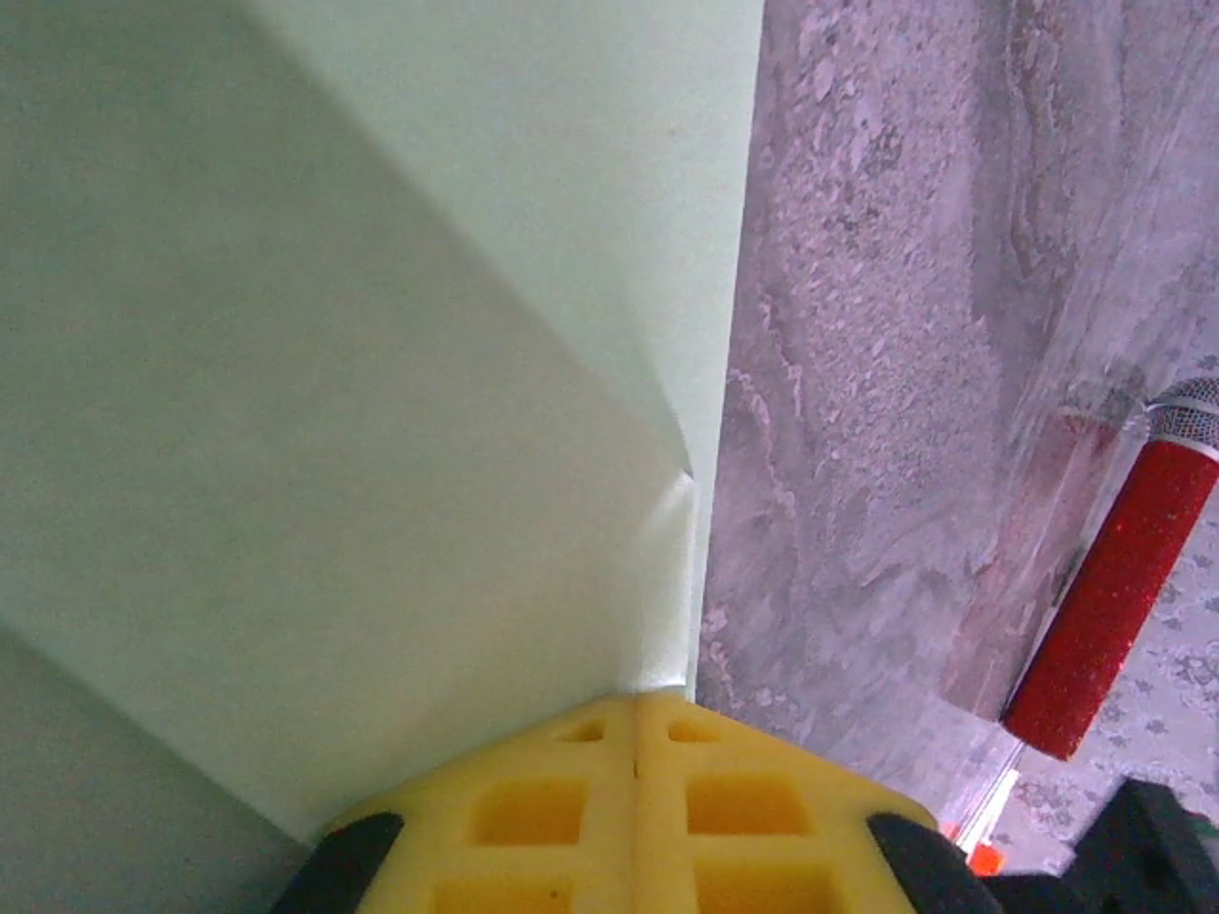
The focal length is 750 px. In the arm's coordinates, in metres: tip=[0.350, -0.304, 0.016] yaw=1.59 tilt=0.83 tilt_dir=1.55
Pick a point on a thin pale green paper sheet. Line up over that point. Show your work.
Thin pale green paper sheet: pixel (366, 277)
Spot straight below the gripper: (615, 729)
Offset right in the picture ≈ -0.025 m
Offset up in the picture ≈ 0.062 m
Picture right, in the arm's axes = (cos(yaw), sin(yaw)) = (cos(1.59), sin(1.59)) = (-0.019, 1.000)
Picture up, in the arm's axes = (-sin(yaw), cos(yaw)) = (-1.000, -0.019)
Move = offset right × picture right + offset up × picture up = -0.025 × (-0.019, 1.000) + 0.062 × (-1.000, -0.019) = (-0.062, -0.026) m
New position = tip + move = (0.350, -0.304) + (-0.062, -0.026) = (0.288, -0.330) m
Length of the move = √((-0.062)² + (-0.026)²) = 0.067 m
Lined up before moving (within 0.02 m)? 0.067 ≥ 0.02, so no
